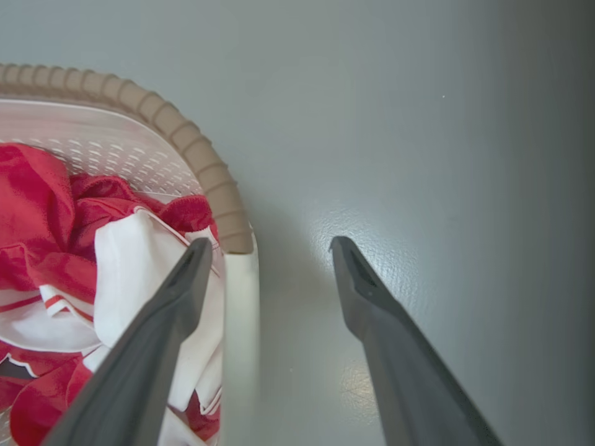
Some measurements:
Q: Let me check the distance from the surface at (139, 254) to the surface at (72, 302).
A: About 0.039 m
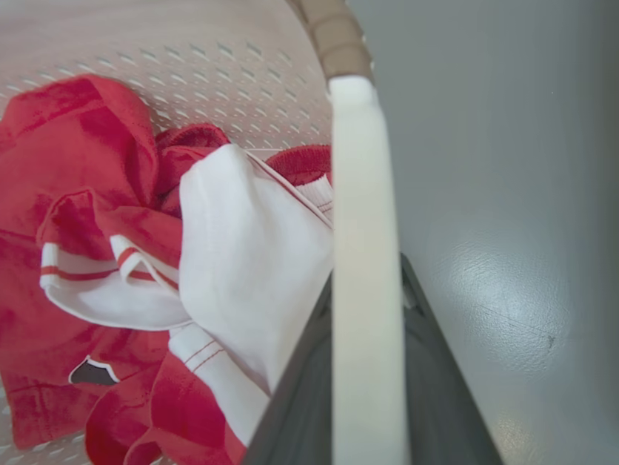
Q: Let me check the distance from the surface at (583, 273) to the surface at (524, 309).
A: About 0.045 m
